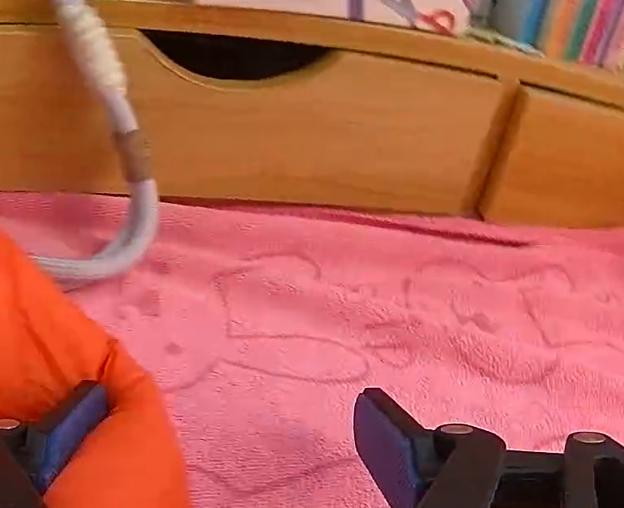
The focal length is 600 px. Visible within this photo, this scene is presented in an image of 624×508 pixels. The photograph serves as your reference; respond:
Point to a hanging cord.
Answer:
(134,161)

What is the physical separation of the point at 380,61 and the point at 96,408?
6.68 inches

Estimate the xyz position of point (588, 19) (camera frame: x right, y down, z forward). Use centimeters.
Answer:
(13.9, -11.3, 26.2)

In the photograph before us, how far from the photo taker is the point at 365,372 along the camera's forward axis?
195 mm

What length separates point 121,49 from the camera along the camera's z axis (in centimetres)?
19.8

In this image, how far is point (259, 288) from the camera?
21.4cm

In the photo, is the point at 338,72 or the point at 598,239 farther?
the point at 598,239

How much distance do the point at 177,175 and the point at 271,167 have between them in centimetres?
3.7

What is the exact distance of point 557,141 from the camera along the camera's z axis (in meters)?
0.265

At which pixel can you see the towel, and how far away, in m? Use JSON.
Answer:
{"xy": [466, 315], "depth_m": 0.228}

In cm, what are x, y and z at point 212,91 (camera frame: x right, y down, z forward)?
(-3.6, -6.0, 21.6)

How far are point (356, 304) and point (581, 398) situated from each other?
0.092 meters

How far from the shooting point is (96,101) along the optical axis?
7.47 inches

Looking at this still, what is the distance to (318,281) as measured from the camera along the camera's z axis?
223 millimetres

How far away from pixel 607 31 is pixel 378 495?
25.1cm

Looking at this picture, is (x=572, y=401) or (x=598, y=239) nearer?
(x=572, y=401)

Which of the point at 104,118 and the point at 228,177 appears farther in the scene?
the point at 228,177

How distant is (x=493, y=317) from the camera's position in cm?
23.0

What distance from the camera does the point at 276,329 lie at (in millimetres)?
201
